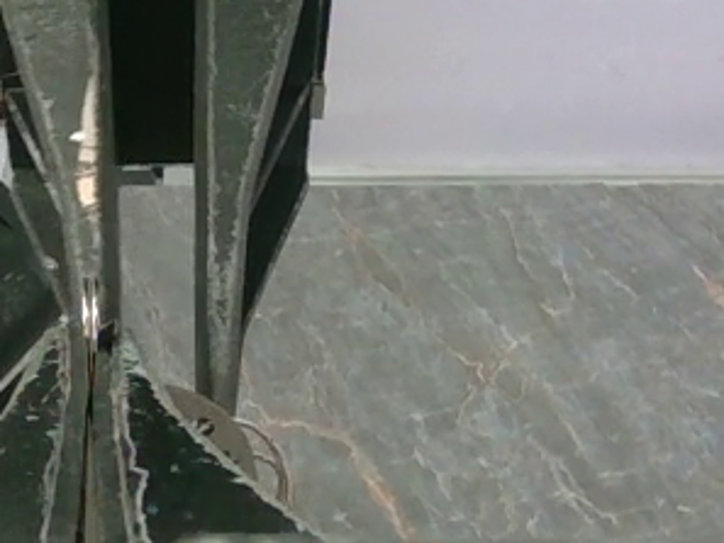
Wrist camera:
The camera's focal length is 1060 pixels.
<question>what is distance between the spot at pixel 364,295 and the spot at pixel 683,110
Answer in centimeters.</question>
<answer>Around 31.7 cm</answer>
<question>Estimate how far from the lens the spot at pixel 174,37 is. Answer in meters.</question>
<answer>Around 0.202 m</answer>
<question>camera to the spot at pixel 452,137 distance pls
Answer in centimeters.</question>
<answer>Around 81.1 cm</answer>
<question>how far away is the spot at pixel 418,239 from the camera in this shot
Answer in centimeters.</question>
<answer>Around 68.2 cm</answer>
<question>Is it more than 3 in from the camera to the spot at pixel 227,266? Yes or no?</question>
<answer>Yes</answer>
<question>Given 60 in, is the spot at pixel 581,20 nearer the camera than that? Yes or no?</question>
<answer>Yes</answer>
